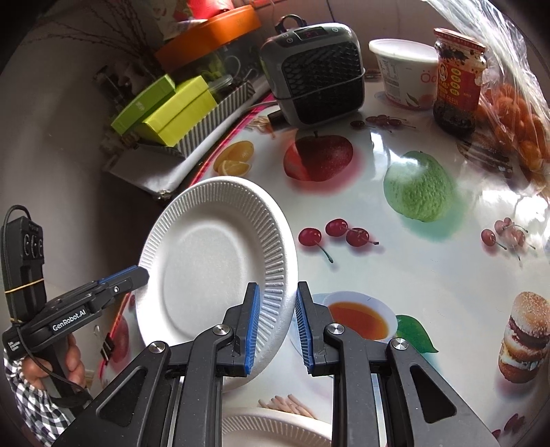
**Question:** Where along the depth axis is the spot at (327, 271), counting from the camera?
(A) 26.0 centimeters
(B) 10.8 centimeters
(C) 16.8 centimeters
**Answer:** (C) 16.8 centimeters

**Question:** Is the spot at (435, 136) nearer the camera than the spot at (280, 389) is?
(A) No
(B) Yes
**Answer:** (A) No

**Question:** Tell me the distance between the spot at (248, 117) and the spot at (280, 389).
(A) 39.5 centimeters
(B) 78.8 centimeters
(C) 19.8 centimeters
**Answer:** (A) 39.5 centimeters

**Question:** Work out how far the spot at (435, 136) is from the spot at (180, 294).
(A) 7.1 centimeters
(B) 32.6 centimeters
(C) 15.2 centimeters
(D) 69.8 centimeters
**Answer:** (B) 32.6 centimeters

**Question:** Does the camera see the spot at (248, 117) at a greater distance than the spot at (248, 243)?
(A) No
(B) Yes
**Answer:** (B) Yes

